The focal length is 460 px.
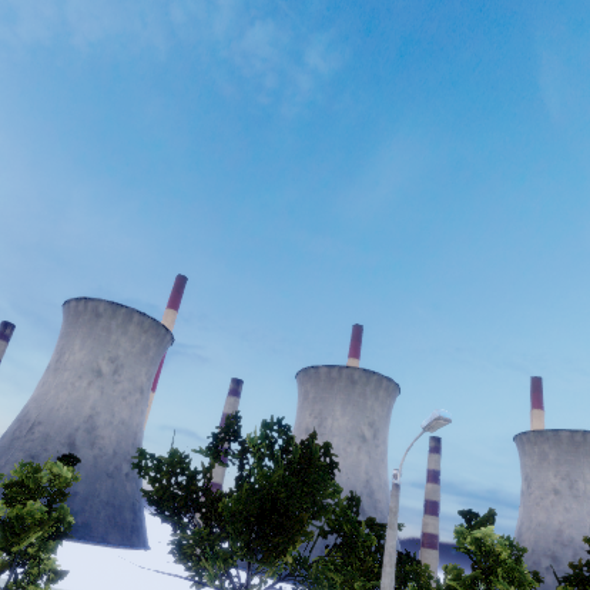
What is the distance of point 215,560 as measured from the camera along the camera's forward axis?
1419 centimetres

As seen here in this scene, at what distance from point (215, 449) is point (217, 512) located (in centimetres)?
236

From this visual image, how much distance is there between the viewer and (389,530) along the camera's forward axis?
12.3 metres

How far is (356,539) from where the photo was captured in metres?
14.7

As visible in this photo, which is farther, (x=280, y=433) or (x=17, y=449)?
(x=17, y=449)

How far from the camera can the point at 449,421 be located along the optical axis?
38.7 feet

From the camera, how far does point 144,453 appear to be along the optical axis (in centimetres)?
1638

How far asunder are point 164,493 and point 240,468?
345cm

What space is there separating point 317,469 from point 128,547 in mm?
71942

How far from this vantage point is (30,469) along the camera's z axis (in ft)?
52.2

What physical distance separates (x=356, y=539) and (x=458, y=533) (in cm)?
467

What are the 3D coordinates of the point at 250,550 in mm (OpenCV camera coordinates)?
(-1388, 8014, 12876)

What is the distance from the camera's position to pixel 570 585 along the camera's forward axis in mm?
18615

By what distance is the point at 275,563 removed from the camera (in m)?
14.9

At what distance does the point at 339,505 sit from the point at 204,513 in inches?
223

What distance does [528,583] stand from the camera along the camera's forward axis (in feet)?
49.5

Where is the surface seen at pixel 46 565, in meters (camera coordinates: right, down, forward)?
(-8.83, 9.76, 14.39)

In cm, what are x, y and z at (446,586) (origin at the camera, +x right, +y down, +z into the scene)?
(549, 1083, 1556)

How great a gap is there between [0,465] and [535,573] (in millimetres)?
82911
